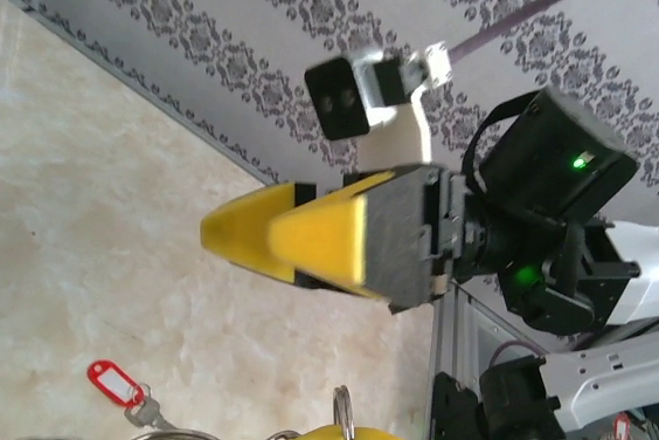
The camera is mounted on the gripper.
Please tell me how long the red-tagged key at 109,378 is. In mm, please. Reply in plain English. Physically, the red-tagged key at 109,378 is about 49 mm in length.
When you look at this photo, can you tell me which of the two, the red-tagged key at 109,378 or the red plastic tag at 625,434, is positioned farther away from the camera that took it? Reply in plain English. In terms of distance to the camera, between the red-tagged key at 109,378 and the red plastic tag at 625,434 the larger belongs to the red plastic tag.
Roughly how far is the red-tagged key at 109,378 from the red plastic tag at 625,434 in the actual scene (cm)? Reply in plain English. The real-world distance between the red-tagged key at 109,378 and the red plastic tag at 625,434 is approximately 83.5 cm.
